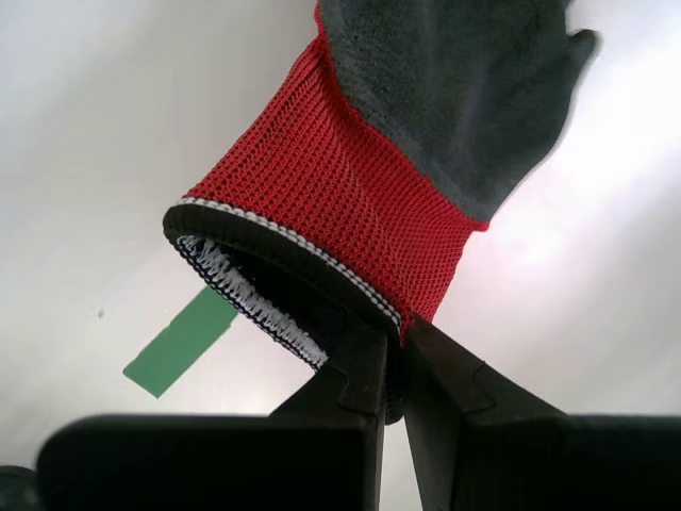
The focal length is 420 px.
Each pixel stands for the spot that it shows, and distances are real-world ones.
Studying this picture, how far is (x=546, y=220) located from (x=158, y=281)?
0.226m

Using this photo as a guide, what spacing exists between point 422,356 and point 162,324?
7.74 inches

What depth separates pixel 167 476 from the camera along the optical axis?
0.035 meters

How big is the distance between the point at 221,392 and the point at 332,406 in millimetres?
210

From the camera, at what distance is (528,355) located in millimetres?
266

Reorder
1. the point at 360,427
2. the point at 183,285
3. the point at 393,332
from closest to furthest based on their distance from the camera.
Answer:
1. the point at 360,427
2. the point at 393,332
3. the point at 183,285

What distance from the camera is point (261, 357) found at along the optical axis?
245mm

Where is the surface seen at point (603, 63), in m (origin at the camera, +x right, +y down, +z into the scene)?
(0.144, -0.106, 0.227)

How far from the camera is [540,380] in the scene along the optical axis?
272 millimetres

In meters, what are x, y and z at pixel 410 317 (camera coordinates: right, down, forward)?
(0.016, 0.014, 0.096)

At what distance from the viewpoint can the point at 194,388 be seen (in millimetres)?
244

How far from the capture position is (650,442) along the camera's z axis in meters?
0.033

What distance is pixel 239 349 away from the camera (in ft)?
0.795

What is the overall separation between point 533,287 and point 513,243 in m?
0.033

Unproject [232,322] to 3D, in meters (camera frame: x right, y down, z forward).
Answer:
(-0.063, 0.038, 0.238)

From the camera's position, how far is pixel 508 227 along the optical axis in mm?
245

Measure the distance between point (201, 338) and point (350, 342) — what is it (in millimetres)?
179

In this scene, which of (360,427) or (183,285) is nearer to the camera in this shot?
(360,427)

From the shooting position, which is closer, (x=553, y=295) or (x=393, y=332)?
(x=393, y=332)

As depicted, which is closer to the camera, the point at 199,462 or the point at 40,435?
the point at 199,462

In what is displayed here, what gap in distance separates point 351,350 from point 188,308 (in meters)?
0.179

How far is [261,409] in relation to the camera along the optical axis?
0.827 feet

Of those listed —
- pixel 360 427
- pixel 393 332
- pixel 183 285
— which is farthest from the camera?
pixel 183 285
